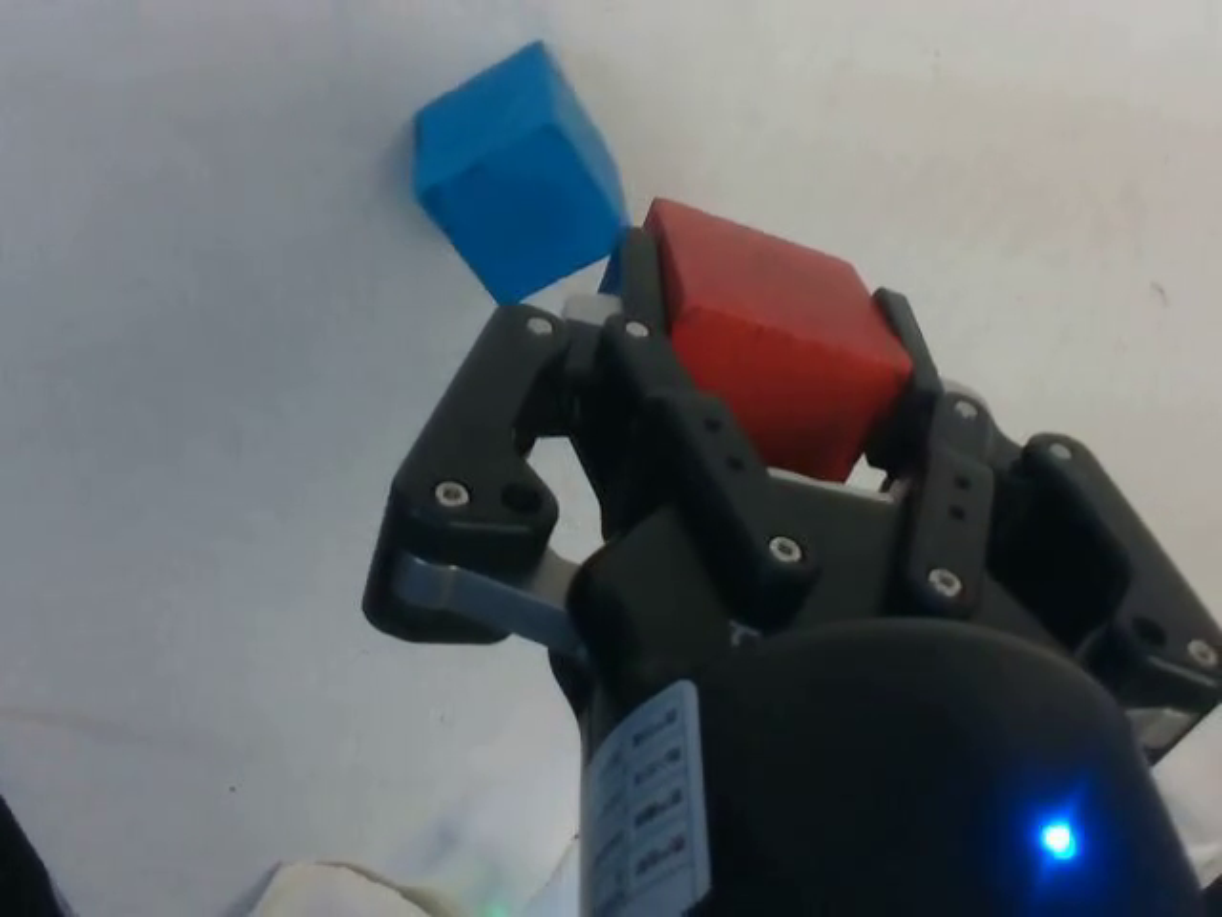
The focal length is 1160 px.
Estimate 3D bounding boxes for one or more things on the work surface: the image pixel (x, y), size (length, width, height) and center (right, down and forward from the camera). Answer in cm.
1. blue cube: [510, 165], [5.0, 4.9, 5.2], [-2.7, -9.2, 36.7] cm

